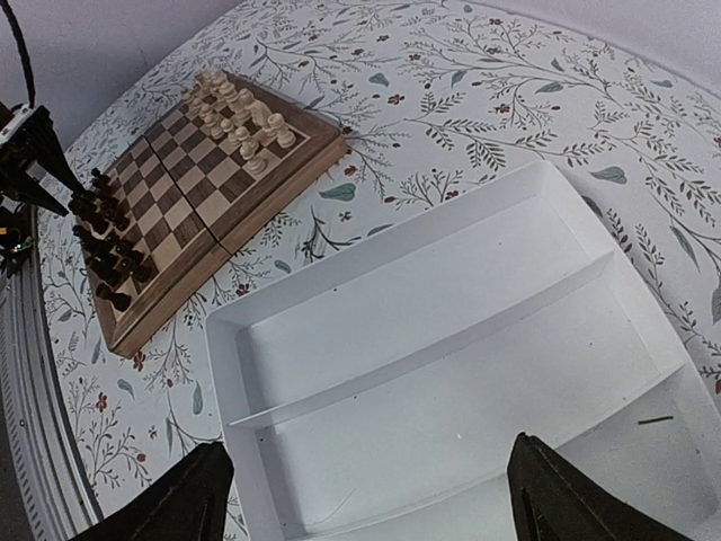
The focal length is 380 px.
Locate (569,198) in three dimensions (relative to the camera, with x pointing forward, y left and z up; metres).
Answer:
(0.226, -0.137, 0.045)

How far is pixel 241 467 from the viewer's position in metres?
0.203

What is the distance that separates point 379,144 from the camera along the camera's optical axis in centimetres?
33.5

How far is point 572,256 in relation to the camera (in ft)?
0.764

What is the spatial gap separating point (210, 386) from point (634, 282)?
0.298m

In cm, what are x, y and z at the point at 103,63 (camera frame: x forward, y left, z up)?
(61.8, 56.0, 44.1)

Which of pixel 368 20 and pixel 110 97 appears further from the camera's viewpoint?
pixel 110 97

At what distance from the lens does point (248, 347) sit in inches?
10.65

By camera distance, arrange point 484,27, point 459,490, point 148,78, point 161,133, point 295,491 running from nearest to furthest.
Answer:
point 459,490 → point 295,491 → point 484,27 → point 161,133 → point 148,78

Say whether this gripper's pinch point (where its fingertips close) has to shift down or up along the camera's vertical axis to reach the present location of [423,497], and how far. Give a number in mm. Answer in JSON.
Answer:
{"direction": "down", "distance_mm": 80}

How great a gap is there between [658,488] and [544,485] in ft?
0.532

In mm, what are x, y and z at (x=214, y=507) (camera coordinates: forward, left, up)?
(85, 40, -65)

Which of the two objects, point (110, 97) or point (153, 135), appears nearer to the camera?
point (153, 135)

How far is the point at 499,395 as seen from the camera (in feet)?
0.682

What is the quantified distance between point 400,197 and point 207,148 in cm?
21.9

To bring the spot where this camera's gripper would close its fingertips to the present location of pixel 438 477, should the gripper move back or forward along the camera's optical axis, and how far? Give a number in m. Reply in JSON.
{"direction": "forward", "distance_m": 0.102}

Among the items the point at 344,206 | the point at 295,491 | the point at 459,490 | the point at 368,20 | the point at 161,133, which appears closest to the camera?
the point at 459,490

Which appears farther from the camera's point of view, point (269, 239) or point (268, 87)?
point (268, 87)

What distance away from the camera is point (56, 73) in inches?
21.84

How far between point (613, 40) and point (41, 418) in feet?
2.604

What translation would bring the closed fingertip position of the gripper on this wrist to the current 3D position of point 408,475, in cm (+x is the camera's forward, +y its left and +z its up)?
(10.7, -2.5, -6.8)

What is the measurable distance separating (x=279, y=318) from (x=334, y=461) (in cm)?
11.0

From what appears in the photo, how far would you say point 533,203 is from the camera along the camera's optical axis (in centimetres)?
26.0

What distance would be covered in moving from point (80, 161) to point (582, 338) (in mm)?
779

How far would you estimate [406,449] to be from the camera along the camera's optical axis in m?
0.209

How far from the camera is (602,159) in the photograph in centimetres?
26.3

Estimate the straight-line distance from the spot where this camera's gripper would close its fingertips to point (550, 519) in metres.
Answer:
0.051
